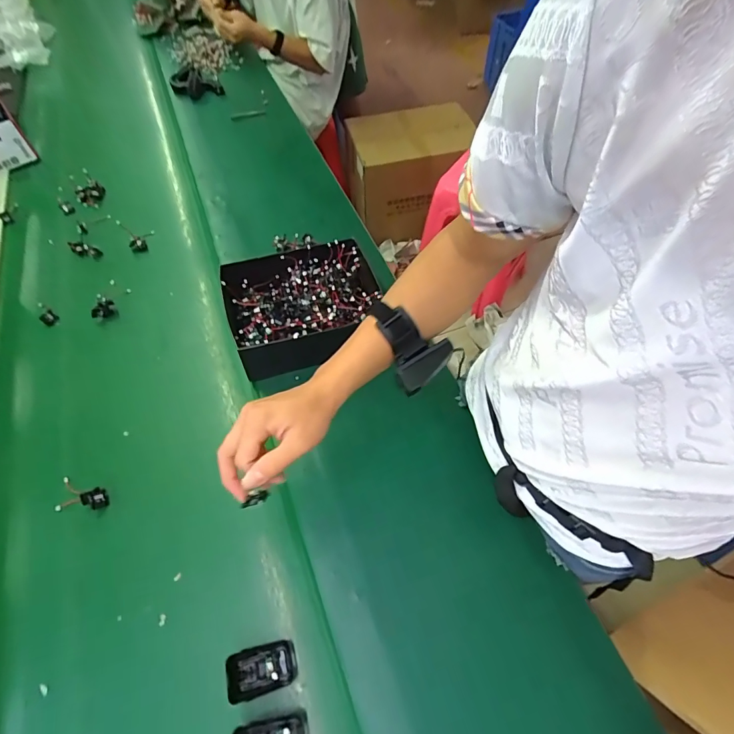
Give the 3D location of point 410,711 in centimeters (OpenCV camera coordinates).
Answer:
(4.8, 38.0, 45.8)

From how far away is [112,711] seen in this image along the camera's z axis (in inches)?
18.24

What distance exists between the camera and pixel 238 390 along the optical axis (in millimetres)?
655

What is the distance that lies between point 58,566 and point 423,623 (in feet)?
1.521

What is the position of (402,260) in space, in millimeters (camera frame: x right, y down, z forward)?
(151, -449, 1757)

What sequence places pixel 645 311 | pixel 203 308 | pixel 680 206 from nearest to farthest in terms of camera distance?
pixel 680 206
pixel 645 311
pixel 203 308

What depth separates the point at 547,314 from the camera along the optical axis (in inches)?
13.89

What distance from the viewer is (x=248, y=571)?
56.8 centimetres

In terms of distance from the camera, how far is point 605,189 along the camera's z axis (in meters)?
0.215

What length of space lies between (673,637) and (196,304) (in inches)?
33.47

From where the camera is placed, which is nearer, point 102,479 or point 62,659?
point 62,659

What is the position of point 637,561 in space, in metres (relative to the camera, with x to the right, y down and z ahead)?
(0.270, 0.194, 0.416)

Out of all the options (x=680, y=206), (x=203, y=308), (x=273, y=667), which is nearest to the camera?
(x=680, y=206)

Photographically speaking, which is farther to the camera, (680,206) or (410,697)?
(410,697)

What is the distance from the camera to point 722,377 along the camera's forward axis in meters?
0.232

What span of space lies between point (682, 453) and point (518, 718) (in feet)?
1.206

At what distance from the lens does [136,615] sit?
1.652ft

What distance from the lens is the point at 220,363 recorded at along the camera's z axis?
2.239 ft

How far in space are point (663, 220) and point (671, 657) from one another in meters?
0.530

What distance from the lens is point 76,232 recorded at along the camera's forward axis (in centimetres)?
88.8

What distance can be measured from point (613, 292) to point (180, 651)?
599mm

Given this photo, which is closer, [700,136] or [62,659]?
[700,136]

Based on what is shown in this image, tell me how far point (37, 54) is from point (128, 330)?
1551 millimetres
